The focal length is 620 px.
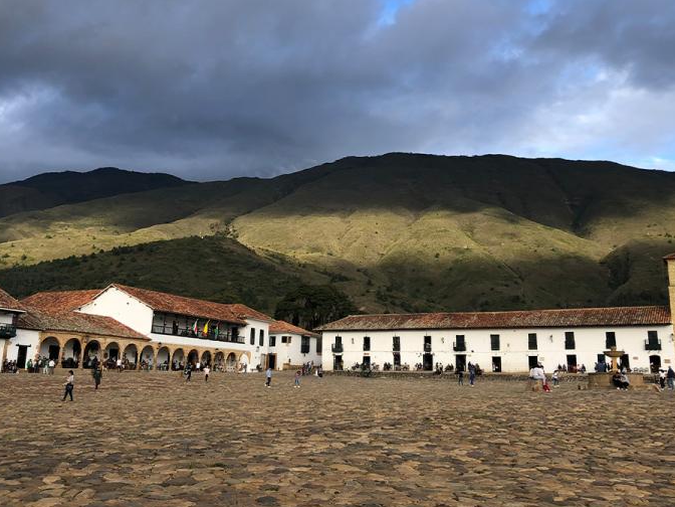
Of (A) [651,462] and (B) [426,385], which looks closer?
(A) [651,462]

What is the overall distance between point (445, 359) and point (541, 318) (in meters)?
9.33

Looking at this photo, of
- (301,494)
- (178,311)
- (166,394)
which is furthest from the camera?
(178,311)

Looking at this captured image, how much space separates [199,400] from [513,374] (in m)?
33.6

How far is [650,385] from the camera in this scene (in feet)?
106

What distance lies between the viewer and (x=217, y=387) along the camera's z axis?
31.9 metres

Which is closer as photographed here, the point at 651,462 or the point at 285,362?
the point at 651,462

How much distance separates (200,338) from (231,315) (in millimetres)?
4967

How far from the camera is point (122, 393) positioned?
2559cm

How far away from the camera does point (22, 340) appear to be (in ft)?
142

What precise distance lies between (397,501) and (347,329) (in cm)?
5486

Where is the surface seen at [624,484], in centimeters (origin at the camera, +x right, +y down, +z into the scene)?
(353, 284, 775)

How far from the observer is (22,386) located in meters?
27.4

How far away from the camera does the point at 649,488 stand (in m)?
7.52

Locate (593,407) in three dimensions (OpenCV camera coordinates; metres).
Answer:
(7.78, 4.70, 19.08)

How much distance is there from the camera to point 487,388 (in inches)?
1276

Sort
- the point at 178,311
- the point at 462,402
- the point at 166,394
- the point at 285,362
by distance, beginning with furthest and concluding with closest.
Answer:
the point at 285,362 → the point at 178,311 → the point at 166,394 → the point at 462,402

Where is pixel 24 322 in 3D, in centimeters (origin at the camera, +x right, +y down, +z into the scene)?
(-2205, 486, 4343)

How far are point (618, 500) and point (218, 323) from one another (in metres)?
55.1

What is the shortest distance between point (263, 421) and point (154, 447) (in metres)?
4.59

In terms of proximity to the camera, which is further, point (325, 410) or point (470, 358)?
point (470, 358)

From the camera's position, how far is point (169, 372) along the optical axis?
1812 inches

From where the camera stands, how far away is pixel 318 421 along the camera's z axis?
1462 centimetres
